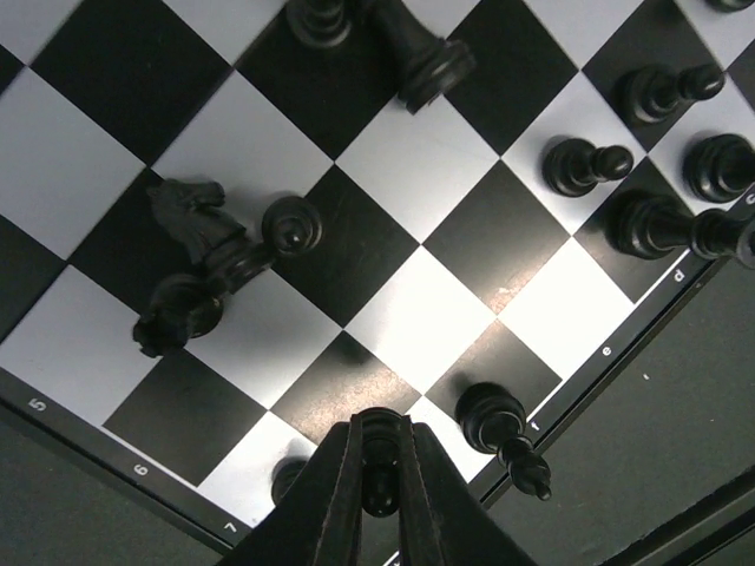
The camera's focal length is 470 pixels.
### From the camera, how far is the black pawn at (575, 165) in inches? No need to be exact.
5 inches

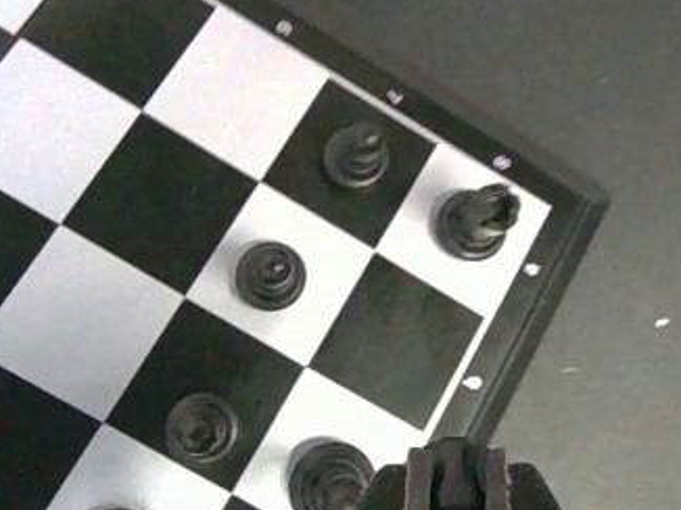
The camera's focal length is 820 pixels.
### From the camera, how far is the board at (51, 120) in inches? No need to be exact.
7 inches

